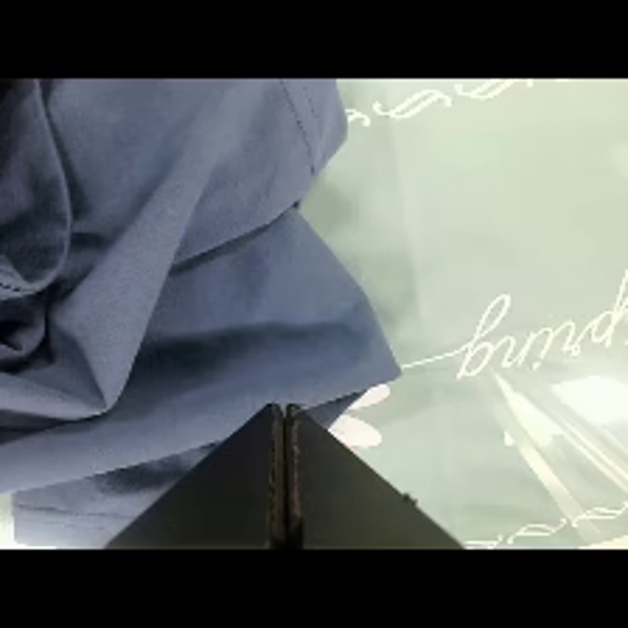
Which of point [494, 413] and point [40, 217] is at the front, depth-wise?
Options: point [494, 413] | point [40, 217]
point [40, 217]
Which of point [32, 192] and point [522, 388] is at the front, depth-wise?
Options: point [32, 192] | point [522, 388]
point [32, 192]
I'd like to know the distance between point [548, 130] and point [40, 217].
Options: 21.6 centimeters | 39.4 centimeters | 11.8 centimeters | 71.9 centimeters
21.6 centimeters
Quick sanity check: point [548, 130] more than 14 centimeters out from the camera?
Options: No | Yes
Yes
For this image, determine the depth of point [256, 166].
Options: 44.6 centimeters | 27.8 centimeters
27.8 centimeters
depth of point [458, 211]
Options: 57.8 centimeters | 29.6 centimeters
29.6 centimeters
Give me the direct distance from point [32, 192] to point [494, 413].
Options: 23.4 centimeters | 91.0 centimeters | 46.2 centimeters
23.4 centimeters
